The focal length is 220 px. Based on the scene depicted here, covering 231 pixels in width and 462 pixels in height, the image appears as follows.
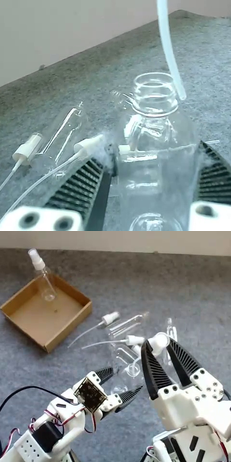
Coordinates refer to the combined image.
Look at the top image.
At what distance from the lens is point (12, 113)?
0.370m

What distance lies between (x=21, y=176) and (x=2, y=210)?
1.68 inches

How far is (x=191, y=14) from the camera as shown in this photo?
2.118 ft

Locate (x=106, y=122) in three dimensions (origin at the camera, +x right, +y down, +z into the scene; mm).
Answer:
(-13, 10, 319)

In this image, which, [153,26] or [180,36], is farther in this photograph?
[153,26]

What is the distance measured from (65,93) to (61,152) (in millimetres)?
143

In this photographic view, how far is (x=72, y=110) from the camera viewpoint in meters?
0.354

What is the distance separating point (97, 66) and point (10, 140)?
0.229 metres

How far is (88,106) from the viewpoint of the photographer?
14.01 inches

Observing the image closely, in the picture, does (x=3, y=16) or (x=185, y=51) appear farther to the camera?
(x=185, y=51)

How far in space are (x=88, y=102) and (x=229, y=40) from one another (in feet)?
1.147

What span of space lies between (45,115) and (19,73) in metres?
0.164

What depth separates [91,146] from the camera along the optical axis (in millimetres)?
259

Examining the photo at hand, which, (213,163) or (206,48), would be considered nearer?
(213,163)

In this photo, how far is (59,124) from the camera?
330 millimetres

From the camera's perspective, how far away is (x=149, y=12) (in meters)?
0.623

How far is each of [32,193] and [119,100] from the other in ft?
0.602

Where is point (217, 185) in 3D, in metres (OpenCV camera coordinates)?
(0.043, 0.030, 0.090)

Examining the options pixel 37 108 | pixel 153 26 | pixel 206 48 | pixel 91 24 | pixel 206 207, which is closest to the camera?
pixel 206 207

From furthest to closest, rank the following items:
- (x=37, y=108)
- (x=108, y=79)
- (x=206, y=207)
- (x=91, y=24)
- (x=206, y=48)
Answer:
(x=91, y=24) > (x=206, y=48) > (x=108, y=79) > (x=37, y=108) > (x=206, y=207)

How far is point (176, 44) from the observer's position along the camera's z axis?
49.6 cm

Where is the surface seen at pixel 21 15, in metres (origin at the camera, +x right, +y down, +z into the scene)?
(-0.177, -0.189, 0.420)

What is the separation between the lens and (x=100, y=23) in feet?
1.757
